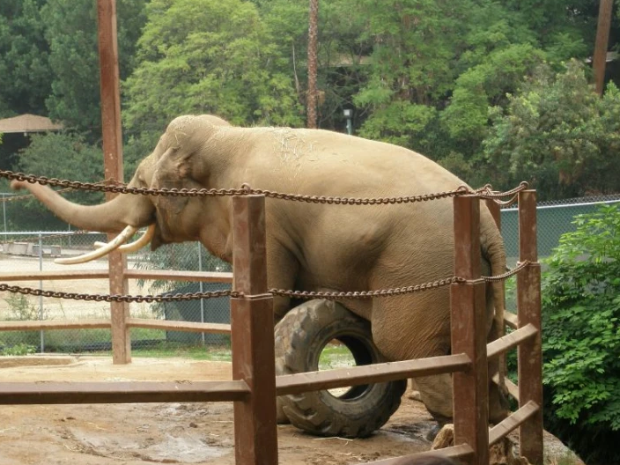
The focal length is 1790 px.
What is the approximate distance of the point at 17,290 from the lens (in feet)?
19.8

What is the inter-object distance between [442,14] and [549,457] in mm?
50098

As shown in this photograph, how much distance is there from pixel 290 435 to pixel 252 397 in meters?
5.03

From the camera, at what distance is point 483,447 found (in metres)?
8.78

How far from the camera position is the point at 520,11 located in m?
64.5

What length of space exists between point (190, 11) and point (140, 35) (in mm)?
10995

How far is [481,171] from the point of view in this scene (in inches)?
2220

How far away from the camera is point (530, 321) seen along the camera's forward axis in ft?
36.3

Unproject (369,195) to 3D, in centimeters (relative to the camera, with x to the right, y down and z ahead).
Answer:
(39, -24, 1171)

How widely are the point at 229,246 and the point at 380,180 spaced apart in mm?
2382

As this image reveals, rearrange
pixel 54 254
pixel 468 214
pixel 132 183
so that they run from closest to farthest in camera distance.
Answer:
pixel 468 214, pixel 132 183, pixel 54 254

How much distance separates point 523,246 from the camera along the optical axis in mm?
11017

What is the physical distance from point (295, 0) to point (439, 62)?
8.62m

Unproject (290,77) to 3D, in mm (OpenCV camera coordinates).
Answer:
(-679, -5297, 61485)

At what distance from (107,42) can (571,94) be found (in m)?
33.5

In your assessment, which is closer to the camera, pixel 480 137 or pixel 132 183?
pixel 132 183

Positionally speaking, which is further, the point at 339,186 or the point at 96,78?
the point at 96,78

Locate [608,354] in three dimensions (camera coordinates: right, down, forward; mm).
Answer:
(2360, 966, 14201)

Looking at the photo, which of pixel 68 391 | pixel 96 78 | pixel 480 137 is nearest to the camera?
pixel 68 391

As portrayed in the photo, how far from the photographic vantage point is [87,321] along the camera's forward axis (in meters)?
18.1

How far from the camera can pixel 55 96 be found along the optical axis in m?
71.8

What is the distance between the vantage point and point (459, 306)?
28.9ft

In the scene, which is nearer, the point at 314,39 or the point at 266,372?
the point at 266,372
